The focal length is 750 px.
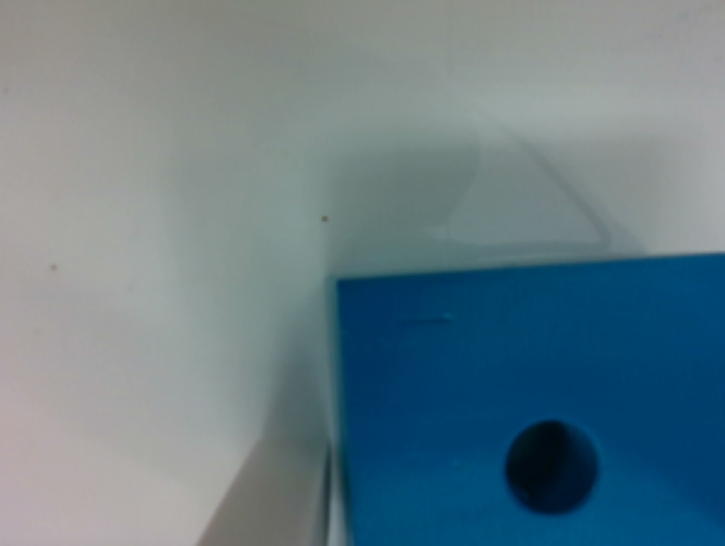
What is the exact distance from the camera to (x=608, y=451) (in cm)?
13.2

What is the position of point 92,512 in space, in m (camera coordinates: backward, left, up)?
(-0.150, 0.053, -0.047)

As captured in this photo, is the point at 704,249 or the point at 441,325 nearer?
the point at 441,325

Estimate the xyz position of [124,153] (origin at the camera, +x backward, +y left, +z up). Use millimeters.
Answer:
(-149, 47, 23)

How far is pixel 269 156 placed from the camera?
0.152m

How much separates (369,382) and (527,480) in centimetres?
3.9

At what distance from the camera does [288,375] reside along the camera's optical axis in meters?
0.154

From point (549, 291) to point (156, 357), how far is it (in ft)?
0.254

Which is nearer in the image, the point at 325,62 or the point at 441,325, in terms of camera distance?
the point at 441,325

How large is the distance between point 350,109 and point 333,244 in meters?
0.028

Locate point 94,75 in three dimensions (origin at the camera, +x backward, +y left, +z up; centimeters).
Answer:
(-14.7, 5.2, 3.8)

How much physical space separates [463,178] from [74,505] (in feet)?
0.333

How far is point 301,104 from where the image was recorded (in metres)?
0.152

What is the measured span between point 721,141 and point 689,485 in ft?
0.246

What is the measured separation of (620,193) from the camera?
0.161 metres

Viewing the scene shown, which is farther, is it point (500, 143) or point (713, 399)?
point (500, 143)

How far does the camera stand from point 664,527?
0.438 ft

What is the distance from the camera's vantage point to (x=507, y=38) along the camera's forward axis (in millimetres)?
157

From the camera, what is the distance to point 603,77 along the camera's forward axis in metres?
0.160

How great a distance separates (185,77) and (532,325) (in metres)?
0.082

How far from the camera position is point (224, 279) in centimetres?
15.2
